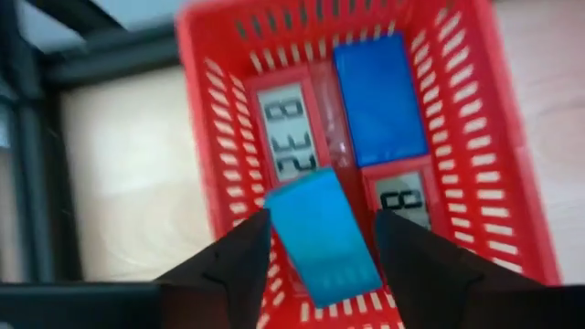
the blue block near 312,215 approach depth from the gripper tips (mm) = 15
